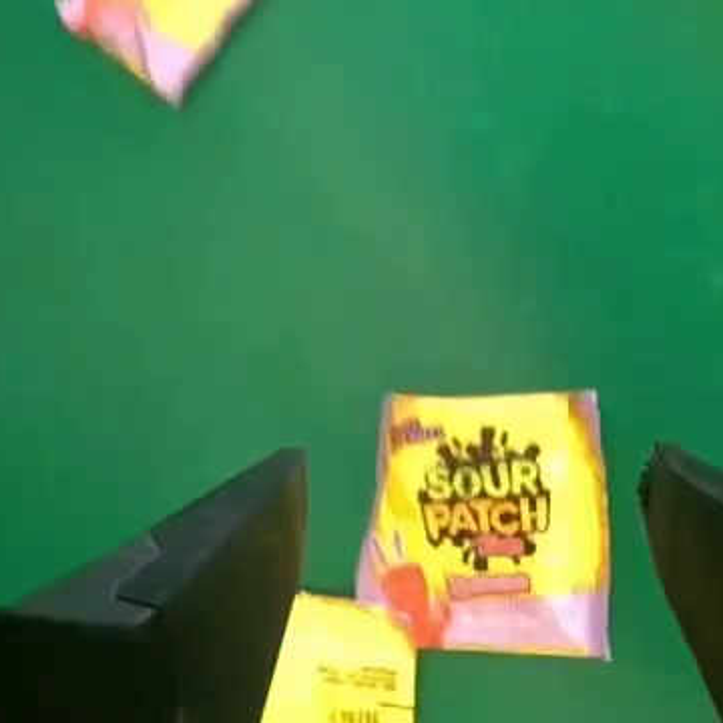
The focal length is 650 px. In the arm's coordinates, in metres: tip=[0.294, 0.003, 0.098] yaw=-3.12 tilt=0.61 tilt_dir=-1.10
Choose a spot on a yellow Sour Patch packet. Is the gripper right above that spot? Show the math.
Yellow Sour Patch packet: at (348, 653)
Where the gripper would land: (545, 478)
Gap right in the image: about -0.062 m
Gap up in the image: about -0.055 m
Image right, in the arm's axes = (cos(yaw), sin(yaw)) = (cos(-3.12), sin(-3.12)) = (-1.000, -0.022)
Image up, in the arm's axes = (-sin(yaw), cos(yaw)) = (0.022, -1.000)
Move = gap right * image right + gap up * image up = -0.062 * (-1.000, -0.022) + (-0.055) * (0.022, -1.000) = (0.061, 0.056) m
New position = tip + move = (0.294, 0.003) + (0.061, 0.056) = (0.355, 0.059) m
Distance to move = sqrt(0.061^2 + 0.056^2) = 0.083 m
Lined up (within 0.02 m)? 0.083 >= 0.02, so no
